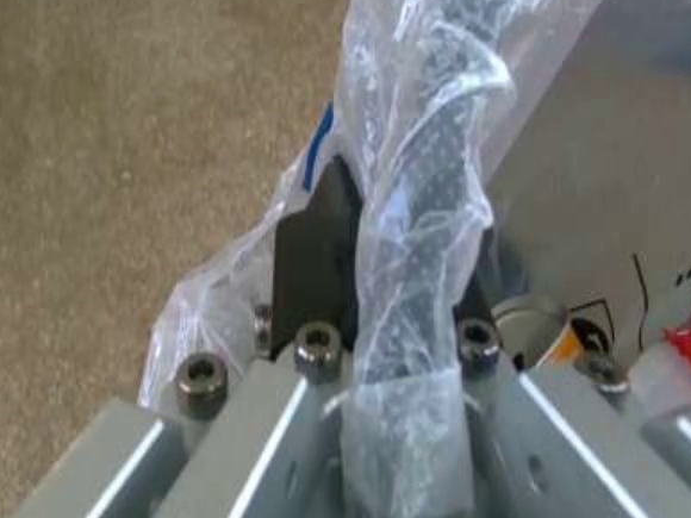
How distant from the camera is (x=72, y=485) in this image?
0.08 m

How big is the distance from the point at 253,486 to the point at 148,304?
35.6 cm

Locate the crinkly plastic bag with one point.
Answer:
(435, 133)

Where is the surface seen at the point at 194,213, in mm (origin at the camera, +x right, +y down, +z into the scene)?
(-119, -27, 447)

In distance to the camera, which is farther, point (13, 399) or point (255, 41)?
point (255, 41)

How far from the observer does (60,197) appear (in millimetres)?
429

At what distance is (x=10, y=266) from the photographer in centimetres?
40.0

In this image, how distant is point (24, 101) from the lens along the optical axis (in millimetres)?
458

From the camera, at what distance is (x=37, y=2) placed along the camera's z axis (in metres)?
0.50

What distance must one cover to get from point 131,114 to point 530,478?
1.476ft

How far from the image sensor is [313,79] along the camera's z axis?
0.53 m

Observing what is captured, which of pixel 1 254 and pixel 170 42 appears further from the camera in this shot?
pixel 170 42

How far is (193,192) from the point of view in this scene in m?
0.46

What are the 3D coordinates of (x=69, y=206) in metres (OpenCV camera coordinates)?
(-0.212, -0.030, 0.428)

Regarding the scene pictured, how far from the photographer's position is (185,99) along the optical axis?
49.1 centimetres

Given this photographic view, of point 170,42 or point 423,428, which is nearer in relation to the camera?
point 423,428

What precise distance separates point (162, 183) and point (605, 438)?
416 millimetres

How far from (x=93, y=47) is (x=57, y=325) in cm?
20.7
